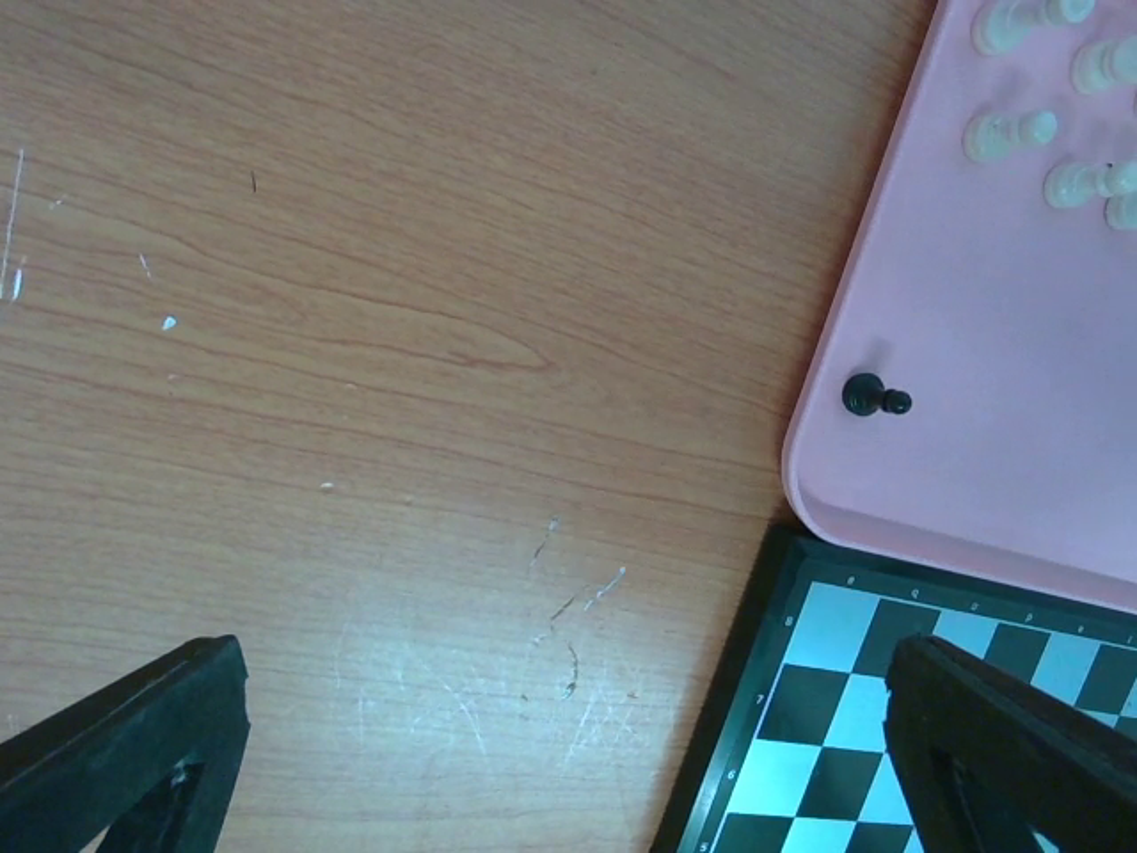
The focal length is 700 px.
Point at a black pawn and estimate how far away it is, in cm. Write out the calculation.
Pixel: (866, 395)
Edges: (842, 394), (908, 394)
Span in the image = 908 - 842 = 66 px
Physical span: about 2.2 cm
Distance from the camera = focal length * physical span / span in the image = 700 * 2.2 / 66 = 23.3 cm
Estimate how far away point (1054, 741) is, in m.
0.065
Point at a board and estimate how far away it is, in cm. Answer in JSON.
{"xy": [787, 768], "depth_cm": 26.6}
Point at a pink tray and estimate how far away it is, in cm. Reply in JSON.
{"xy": [988, 302], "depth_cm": 26.1}
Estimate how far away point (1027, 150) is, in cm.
25.0
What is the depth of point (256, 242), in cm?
19.1
